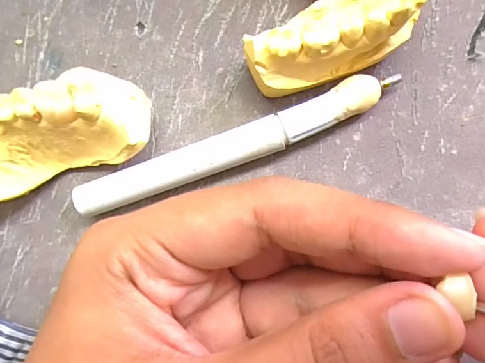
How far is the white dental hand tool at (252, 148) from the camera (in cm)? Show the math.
Edge pixels: (76, 210), (400, 78)
True size across the line of sight ≈ 11.8 cm
Size in the image = sqrt((400 - 76)^2 + (210 - 78)^2) = 350 px
Focal length ≈ 400 px
Depth = focal length * true size / size in the image = 400 * 11.8 / 350 = 13.5 cm
